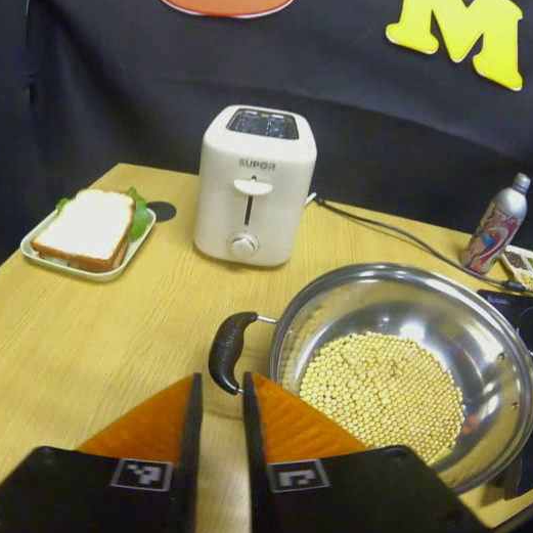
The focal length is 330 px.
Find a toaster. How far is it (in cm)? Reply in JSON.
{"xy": [259, 143], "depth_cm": 31.4}
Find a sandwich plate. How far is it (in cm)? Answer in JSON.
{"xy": [54, 263], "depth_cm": 32.1}
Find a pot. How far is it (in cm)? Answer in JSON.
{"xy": [372, 297], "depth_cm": 29.4}
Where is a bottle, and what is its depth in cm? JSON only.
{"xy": [504, 215], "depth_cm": 35.4}
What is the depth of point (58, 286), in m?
0.309
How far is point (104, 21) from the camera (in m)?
0.456
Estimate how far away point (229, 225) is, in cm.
34.7
